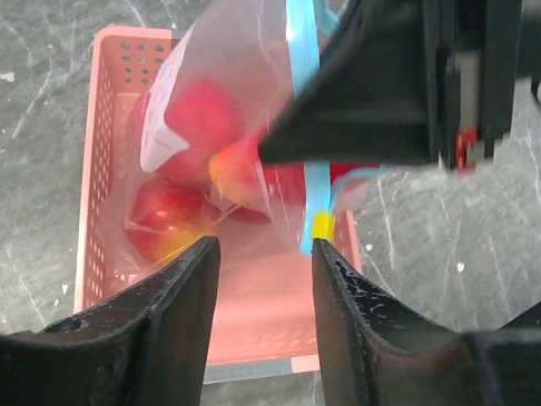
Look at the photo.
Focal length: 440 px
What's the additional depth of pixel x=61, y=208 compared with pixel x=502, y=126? 24.0 cm
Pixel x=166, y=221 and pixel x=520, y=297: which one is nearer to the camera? pixel x=166, y=221
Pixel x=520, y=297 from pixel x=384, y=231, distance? 16.9 cm
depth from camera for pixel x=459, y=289 45.3 cm
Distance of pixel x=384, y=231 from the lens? 45.9 cm
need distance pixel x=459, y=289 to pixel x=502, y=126 34.1 cm
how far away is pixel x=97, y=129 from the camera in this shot 35.2 cm
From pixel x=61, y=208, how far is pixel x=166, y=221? 13.7 cm
